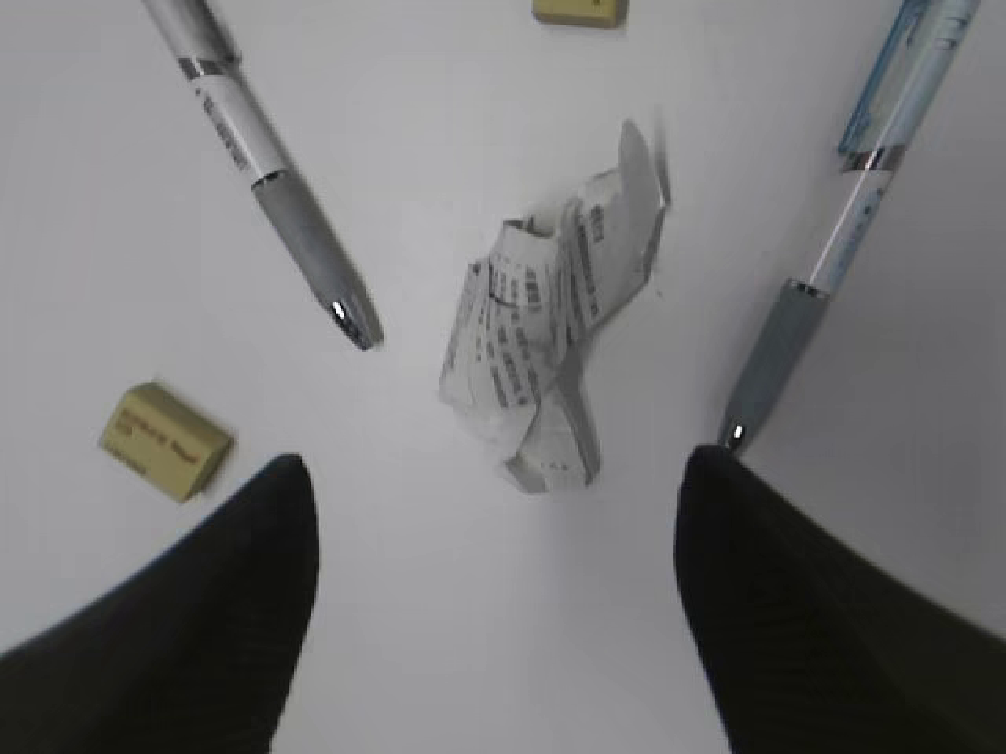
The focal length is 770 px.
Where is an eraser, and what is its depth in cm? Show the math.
Position in the image: (159, 435)
Endpoints: (118, 407), (211, 473)
Apparent size = sqrt((211 - 118)^2 + (473 - 407)^2) = 114 px
True size: about 3.3 cm
Depth = focal length * true size / apparent size = 770 * 3.3 / 114 = 22.3 cm
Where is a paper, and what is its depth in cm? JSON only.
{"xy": [539, 294], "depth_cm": 17.5}
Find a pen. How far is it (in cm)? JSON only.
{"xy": [931, 27], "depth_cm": 18.4}
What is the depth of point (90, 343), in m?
0.24
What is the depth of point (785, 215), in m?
0.20
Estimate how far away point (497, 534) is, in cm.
22.7
